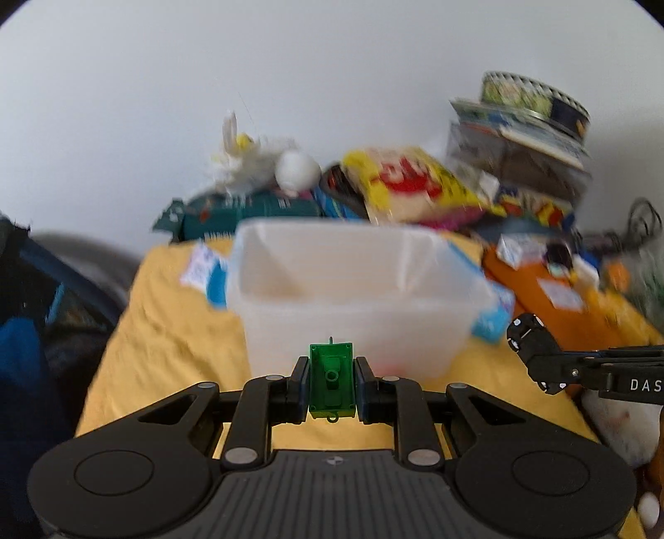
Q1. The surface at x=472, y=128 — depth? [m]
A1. Roughly 0.582 meters from the viewpoint.

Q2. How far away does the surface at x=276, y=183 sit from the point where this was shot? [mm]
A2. Maybe 641 millimeters.

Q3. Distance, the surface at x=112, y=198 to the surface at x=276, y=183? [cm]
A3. About 44.9 centimeters.

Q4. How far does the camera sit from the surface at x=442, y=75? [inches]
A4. Roughly 24.0 inches from the viewpoint.

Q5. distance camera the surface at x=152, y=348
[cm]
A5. It's about 32.9 centimeters away.

